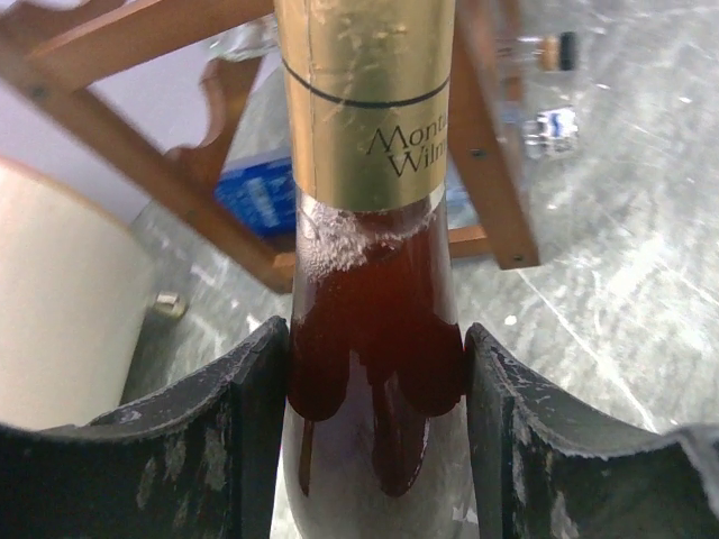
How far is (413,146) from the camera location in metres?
0.093

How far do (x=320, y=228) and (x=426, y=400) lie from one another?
0.163 ft

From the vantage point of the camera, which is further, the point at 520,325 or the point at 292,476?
the point at 520,325

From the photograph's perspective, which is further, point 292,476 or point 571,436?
point 292,476

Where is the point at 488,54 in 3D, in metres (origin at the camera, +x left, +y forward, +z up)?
(-0.077, 0.281, 0.128)

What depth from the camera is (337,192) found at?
0.323ft

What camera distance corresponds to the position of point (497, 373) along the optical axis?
0.097 meters

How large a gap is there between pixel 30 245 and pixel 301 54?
33.1cm

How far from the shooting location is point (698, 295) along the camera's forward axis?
0.279m

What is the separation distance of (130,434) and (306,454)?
0.070m

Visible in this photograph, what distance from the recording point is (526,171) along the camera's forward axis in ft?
1.271

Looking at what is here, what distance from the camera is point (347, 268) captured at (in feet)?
0.345

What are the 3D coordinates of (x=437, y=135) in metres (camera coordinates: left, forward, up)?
(-0.016, 0.097, 0.027)

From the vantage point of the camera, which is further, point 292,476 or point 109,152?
point 109,152

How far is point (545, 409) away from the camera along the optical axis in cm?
7.8

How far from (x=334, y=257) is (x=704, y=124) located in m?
0.362

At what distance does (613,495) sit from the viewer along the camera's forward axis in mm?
45
